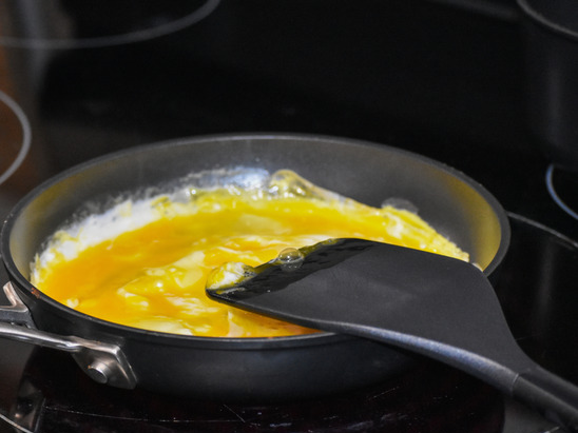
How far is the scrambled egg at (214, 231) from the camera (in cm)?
111.8
